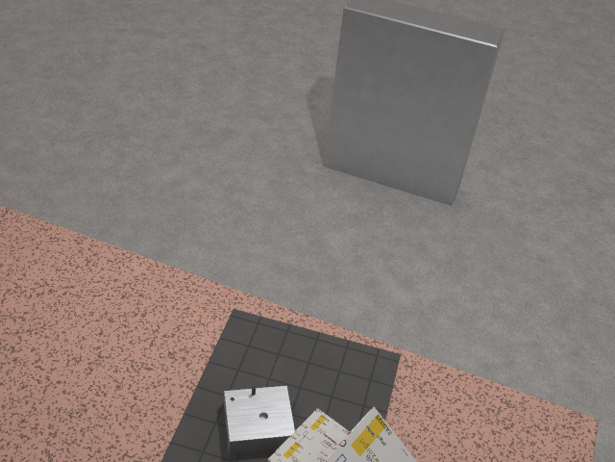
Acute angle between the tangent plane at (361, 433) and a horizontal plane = 32°
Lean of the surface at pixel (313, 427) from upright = 90°
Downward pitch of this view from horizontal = 42°
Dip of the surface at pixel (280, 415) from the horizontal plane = 0°
